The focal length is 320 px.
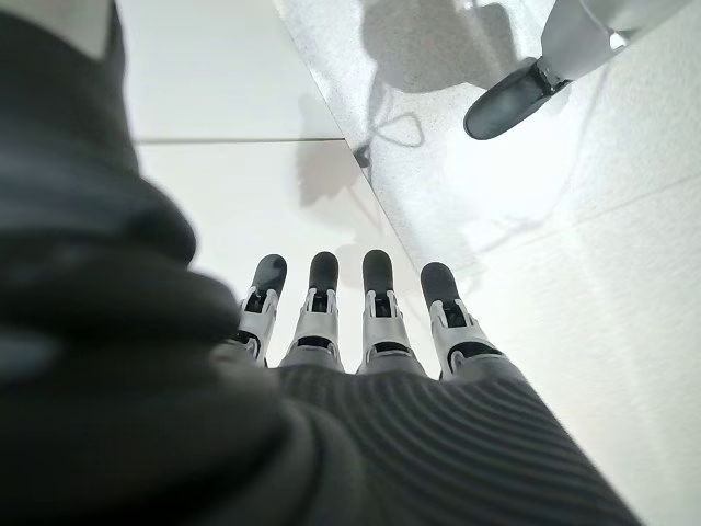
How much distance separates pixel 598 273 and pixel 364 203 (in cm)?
40.0

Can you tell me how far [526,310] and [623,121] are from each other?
1.026 ft

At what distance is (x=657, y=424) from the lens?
557 millimetres

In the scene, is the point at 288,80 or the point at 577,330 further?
the point at 577,330

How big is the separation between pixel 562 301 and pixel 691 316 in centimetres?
18.2

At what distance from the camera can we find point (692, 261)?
471 mm

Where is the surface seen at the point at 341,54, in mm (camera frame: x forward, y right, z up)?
(519, 30, 337)

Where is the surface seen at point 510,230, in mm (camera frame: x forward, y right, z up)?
(534, 309, 57)

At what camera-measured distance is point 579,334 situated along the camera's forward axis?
1.826 ft

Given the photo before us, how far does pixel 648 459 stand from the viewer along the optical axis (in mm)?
582

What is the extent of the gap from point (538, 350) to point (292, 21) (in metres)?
0.701

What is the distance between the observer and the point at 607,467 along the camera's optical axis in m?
0.618

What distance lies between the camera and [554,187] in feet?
1.631

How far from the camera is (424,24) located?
18.62 inches

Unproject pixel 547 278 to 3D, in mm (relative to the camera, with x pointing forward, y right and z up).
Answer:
(543, 375, -22)

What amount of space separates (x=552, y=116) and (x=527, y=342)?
37.6cm

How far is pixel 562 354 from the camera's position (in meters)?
0.576

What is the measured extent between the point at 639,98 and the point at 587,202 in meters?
0.148

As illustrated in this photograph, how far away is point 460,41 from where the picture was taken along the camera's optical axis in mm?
466

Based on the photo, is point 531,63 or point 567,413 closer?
point 531,63

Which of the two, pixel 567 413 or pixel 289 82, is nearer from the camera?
pixel 289 82
